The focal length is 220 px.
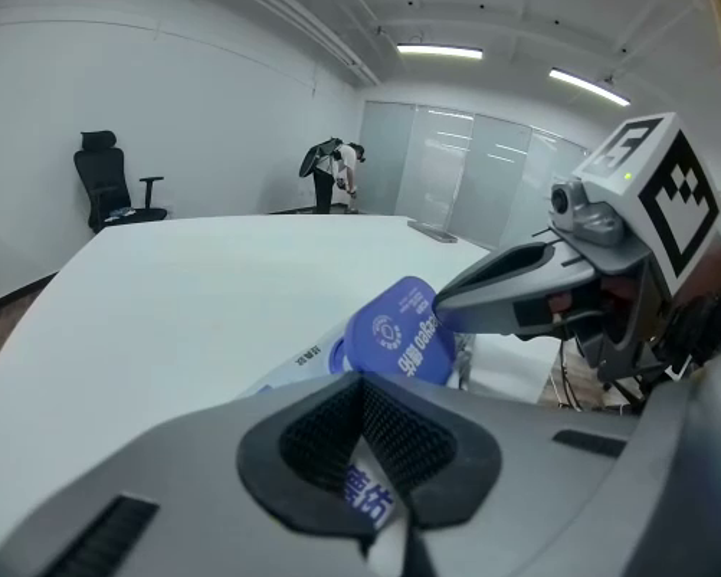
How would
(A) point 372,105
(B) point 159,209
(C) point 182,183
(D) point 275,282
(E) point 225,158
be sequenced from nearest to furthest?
(D) point 275,282 < (B) point 159,209 < (C) point 182,183 < (E) point 225,158 < (A) point 372,105

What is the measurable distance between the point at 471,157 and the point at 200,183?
4.170 metres

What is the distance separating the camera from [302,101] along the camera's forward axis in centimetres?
251.3

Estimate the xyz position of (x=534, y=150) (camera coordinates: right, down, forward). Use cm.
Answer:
(304.9, -233.7, 273.8)

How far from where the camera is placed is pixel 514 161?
2.970m

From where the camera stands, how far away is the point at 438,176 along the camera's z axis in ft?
11.897

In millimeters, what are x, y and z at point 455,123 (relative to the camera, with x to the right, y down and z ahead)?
(1732, -2954, 3100)

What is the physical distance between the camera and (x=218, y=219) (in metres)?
0.430

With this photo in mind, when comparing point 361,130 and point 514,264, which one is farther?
point 361,130

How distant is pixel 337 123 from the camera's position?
337.1 centimetres

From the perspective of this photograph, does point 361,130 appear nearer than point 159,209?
No

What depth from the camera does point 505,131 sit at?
9.234ft

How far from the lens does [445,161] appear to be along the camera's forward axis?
11.375 ft

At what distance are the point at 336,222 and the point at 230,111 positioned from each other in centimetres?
254.5

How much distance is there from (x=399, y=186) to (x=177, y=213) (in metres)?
3.716

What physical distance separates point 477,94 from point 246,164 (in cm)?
402.0

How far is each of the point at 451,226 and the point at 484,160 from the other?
1.374 meters

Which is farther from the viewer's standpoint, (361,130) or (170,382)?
(361,130)

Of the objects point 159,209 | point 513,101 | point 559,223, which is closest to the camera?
point 559,223

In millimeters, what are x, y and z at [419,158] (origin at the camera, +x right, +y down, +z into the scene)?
(1129, -2443, 3628)

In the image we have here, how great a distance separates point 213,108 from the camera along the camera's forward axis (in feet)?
5.144

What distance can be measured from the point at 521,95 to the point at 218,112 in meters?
4.664

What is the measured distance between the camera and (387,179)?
4.036m
